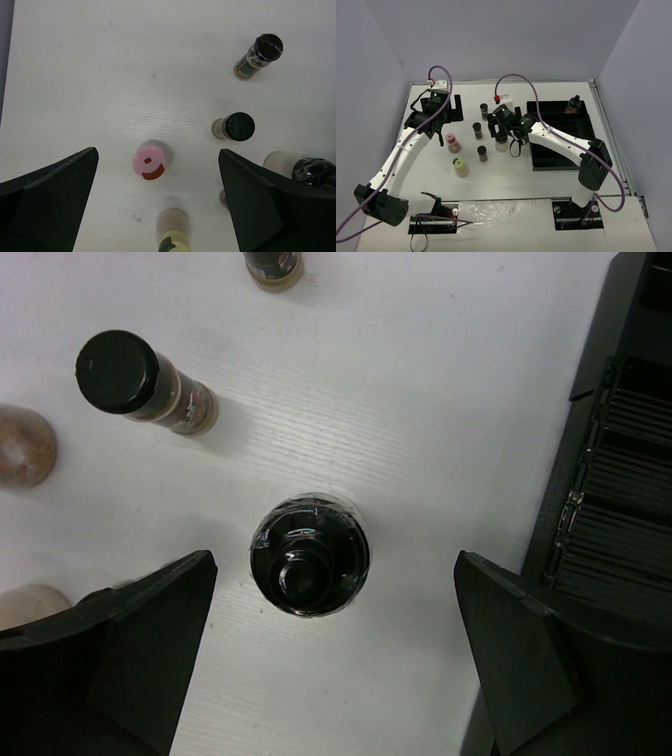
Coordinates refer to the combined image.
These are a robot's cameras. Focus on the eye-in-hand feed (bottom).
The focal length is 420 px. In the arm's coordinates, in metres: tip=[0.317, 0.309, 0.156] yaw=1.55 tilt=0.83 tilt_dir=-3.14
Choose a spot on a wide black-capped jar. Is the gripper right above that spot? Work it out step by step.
Wide black-capped jar: at (310, 553)
Spot straight below the gripper: (334, 549)
Gap right in the image ≈ -0.010 m
Gap up in the image ≈ 0.000 m
Image right, in the arm's axes = (cos(yaw), sin(yaw)) = (cos(1.55), sin(1.55)) = (0.021, 1.000)
Image up, in the arm's axes = (-sin(yaw), cos(yaw)) = (-1.000, 0.021)
Move = gap right × image right + gap up × image up = -0.010 × (0.021, 1.000) + 0.000 × (-1.000, 0.021) = (0.000, -0.010) m
Target = tip + move = (0.317, 0.309) + (0.000, -0.010) = (0.317, 0.299) m
Length of the move = √(0.000² + (-0.010)²) = 0.010 m
Lined up (within 0.02 m)? 0.010 < 0.02, so yes
